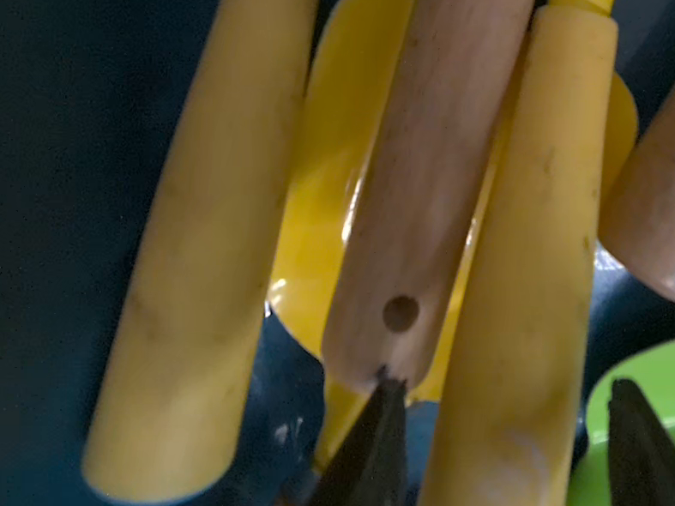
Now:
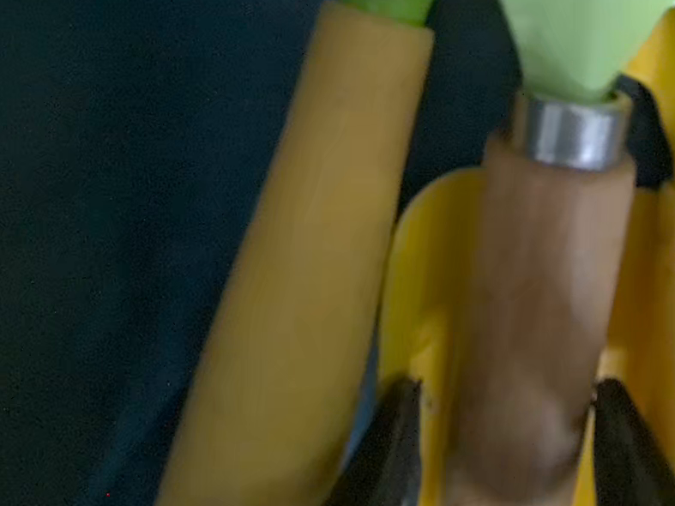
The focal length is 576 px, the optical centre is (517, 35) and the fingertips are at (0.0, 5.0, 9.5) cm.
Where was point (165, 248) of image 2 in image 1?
[141, 106]
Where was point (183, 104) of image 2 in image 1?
[155, 4]
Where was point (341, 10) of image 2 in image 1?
out of view
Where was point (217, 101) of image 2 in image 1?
[180, 1]
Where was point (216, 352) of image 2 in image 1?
[175, 154]
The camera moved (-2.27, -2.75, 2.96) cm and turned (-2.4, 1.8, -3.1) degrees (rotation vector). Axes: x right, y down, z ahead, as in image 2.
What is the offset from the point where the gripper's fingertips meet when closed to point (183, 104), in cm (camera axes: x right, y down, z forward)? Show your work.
Match in image 1: (155, 4)
Lens distortion: small
Without the rotation = (155, 4) rotated by (2.4, -1.8, 3.1) degrees = (131, -42)
Disparity in y = -42 - 104 = -146 px
Pixels from centre = -42 - 35 = -77 px
Depth = (focal length × move down - pixels from centre × move ahead) / disparity = (576 × (-2.75) - (-77) × 2.96) / (-146) = (-1584 - (-227.92)) / (-146) = -1356.08 / (-146) = 9.3 cm
Right of the camera = (x - centre x) × depth / focal length = (183 - 517) × 9.3 / 576 = -5.4 cm
Down from the camera = (y - centre y) × depth / focal length = (104 - 35) × 9.3 / 576 = 1.1 cm
Offset = (right, down, depth) - fingertips = (-5.4, 1.1, 9.3) - (0.0, 5.0, 9.5) = (-5.4, -3.9, -0.2) cm
If I closed now, would that point be between the fingertips? no
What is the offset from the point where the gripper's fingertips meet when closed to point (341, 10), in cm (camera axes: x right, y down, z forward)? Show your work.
Match in image 1: out of view, so can't triangulate
Estimated depth ≈ 8.0 cm
Right of the camera = (x - centre x) × depth / focal length = (341 - 517) × 8.0 / 576 = -2.4 cm
Down from the camera = (y - centre y) × depth / focal length = (10 - 35) × 8.0 / 576 = -0.3 cm
Offset = (right, down, depth) - fingertips = (-2.4, -0.3, 8.0) - (0.0, 5.0, 9.5) = (-2.4, -5.3, -1.5) cm
If I closed now, would that point be between the fingertips? no
